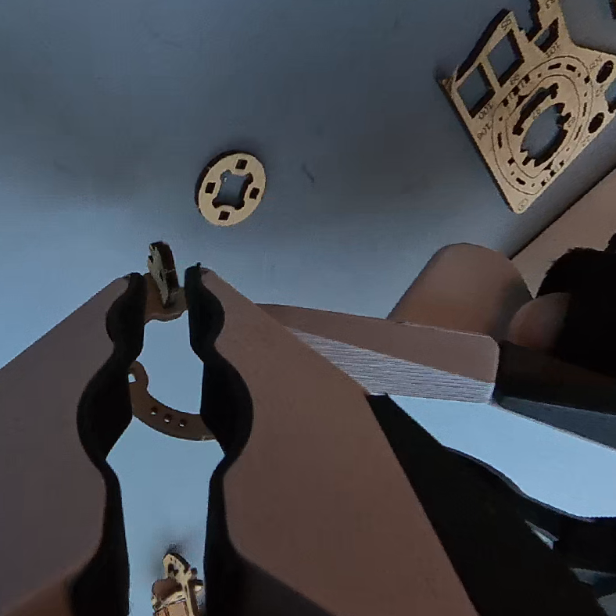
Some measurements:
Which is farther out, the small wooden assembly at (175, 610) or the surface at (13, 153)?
the small wooden assembly at (175, 610)

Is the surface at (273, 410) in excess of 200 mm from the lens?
no

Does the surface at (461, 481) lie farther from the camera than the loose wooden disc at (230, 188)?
no

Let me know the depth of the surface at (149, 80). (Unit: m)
0.151 m

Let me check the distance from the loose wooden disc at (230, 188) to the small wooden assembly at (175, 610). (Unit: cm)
18.8 cm

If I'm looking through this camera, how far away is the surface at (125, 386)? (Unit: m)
0.103 m

